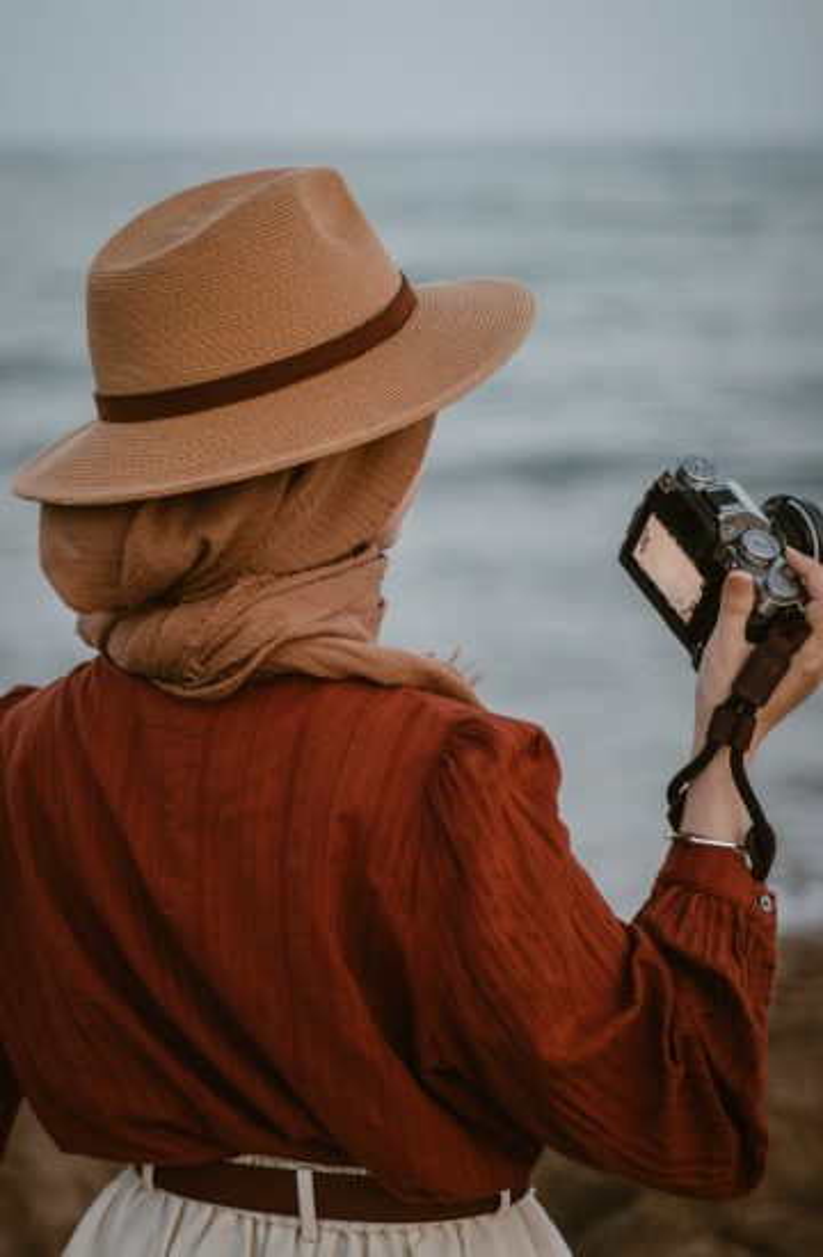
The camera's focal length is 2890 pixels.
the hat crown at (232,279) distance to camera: 1.86 m
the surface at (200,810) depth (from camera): 1.86 m
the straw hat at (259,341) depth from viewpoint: 1.86 m
